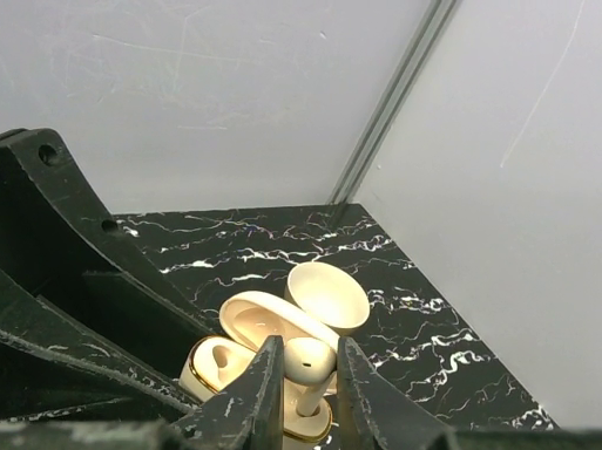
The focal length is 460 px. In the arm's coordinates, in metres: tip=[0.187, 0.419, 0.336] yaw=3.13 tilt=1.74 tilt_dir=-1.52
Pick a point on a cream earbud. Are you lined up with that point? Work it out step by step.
Cream earbud: at (309, 358)
Where the gripper would land if lowered vertically: (310, 346)
Error right in the picture ≈ -0.002 m
Error up in the picture ≈ -0.010 m
Picture right, in the arm's axes = (cos(yaw), sin(yaw)) = (cos(3.13), sin(3.13)) = (-1.000, 0.012)
Picture up, in the arm's axes = (-sin(yaw), cos(yaw)) = (-0.012, -1.000)
Move = error right × picture right + error up × picture up = -0.002 × (-1.000, 0.012) + (-0.010) × (-0.012, -1.000) = (0.002, 0.010) m
New position = tip + move = (0.187, 0.419) + (0.002, 0.010) = (0.189, 0.429) m
Length of the move = √(0.002² + 0.010²) = 0.010 m
Lined up (within 0.02 m)? 0.010 < 0.02, so yes
